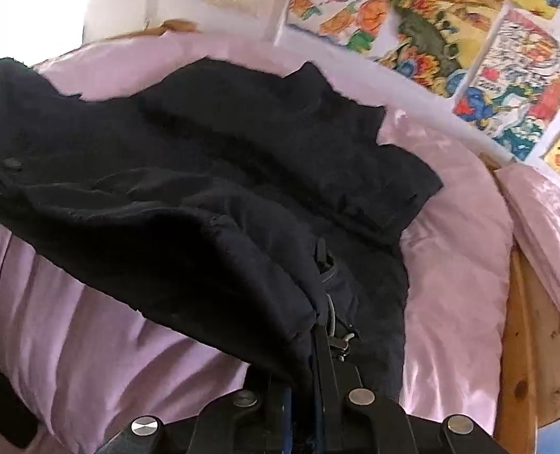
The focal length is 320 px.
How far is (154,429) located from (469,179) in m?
0.666

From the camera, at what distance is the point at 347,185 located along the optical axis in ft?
1.376

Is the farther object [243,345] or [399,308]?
[399,308]

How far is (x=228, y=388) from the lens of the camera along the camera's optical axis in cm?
22.9

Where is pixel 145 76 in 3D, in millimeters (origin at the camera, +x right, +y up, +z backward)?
(-259, 291, -530)

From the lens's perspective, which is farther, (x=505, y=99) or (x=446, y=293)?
(x=505, y=99)

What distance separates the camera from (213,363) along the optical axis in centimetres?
24.1

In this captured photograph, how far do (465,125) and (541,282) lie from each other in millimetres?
547

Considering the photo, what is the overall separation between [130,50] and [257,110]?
357 millimetres

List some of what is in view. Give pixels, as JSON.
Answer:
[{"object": "jacket", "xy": [179, 180]}]

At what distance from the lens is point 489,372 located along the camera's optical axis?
303 millimetres

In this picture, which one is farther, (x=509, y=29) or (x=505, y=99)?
(x=505, y=99)

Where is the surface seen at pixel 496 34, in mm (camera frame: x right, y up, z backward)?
(548, 520, -584)

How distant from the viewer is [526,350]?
1.073ft

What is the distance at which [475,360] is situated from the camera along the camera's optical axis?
0.313 meters

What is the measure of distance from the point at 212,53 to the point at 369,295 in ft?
2.124

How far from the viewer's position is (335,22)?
759mm

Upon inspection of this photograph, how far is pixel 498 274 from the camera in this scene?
0.424 m
